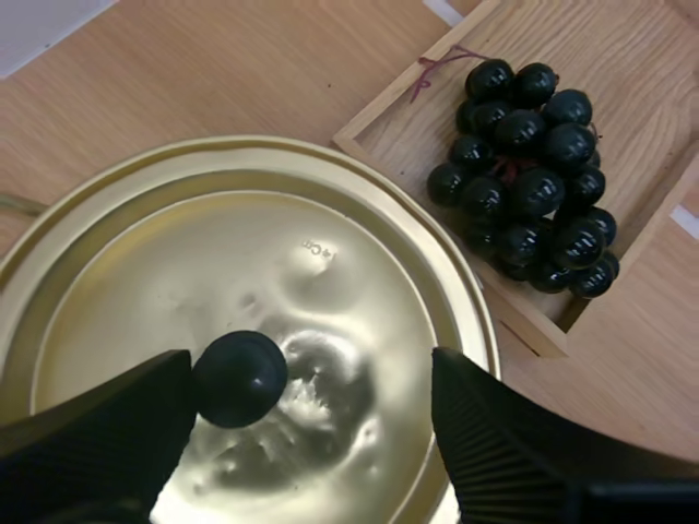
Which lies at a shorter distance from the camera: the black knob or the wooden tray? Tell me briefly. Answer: Should be the black knob.
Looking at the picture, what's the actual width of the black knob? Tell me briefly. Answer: I'd estimate 27 millimetres.
